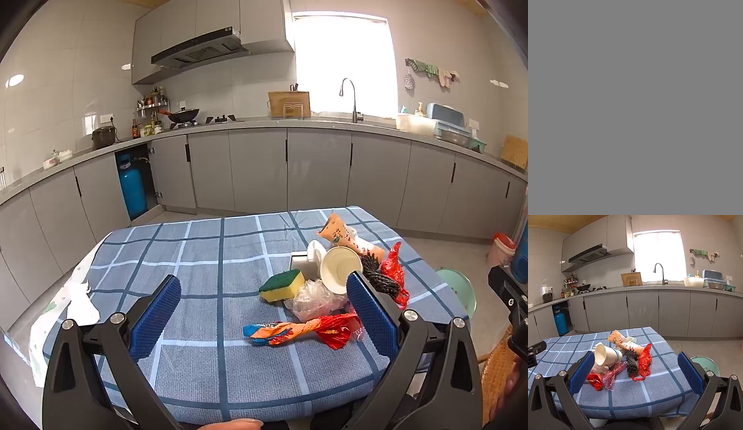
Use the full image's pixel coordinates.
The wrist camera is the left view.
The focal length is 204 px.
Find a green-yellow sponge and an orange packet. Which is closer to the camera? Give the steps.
Green-yellow sponge: at (282, 284), depth ≈ 30.4 cm
Orange packet: at (347, 236), depth ≈ 39.5 cm
Comparison: 30.4 < 39.5
Closer: green-yellow sponge
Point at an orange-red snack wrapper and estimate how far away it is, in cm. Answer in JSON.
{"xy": [297, 331], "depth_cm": 25.0}
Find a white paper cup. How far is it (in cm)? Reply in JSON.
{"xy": [338, 269], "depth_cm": 29.7}
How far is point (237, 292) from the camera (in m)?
0.37
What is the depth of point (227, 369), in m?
0.22
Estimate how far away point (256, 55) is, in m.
1.51
